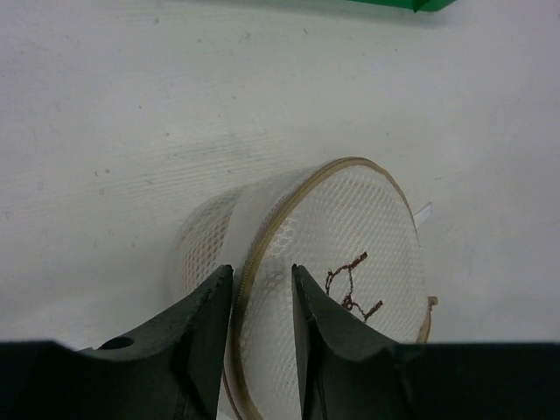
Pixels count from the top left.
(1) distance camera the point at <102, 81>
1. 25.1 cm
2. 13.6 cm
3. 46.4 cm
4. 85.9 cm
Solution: 1
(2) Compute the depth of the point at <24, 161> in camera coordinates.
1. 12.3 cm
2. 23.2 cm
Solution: 2
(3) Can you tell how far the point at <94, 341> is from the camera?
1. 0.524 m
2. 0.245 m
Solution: 2
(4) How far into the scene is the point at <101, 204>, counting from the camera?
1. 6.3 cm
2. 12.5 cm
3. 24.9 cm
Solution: 3
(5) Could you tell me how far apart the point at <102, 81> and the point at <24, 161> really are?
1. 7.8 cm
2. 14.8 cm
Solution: 1
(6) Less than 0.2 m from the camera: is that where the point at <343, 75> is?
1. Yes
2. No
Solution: 2
